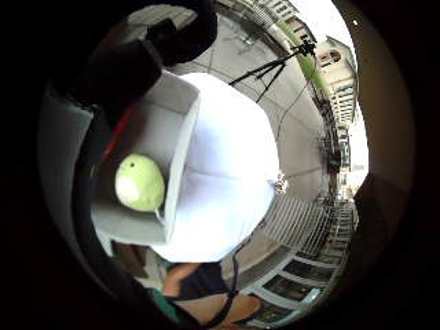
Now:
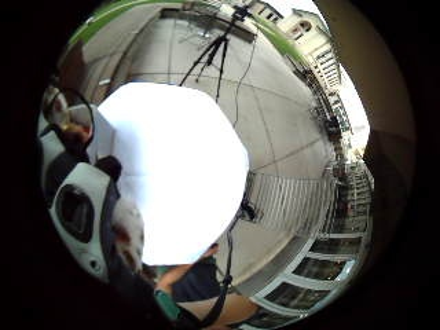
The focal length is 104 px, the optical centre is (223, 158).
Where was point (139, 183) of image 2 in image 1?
[201, 182]
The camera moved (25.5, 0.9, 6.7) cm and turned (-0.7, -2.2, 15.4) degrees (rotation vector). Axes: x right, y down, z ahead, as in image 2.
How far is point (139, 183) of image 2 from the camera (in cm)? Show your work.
In image 1: (201, 182)
Lens distortion: too large to triangulate
Depth by eye ≈ 29.6 cm
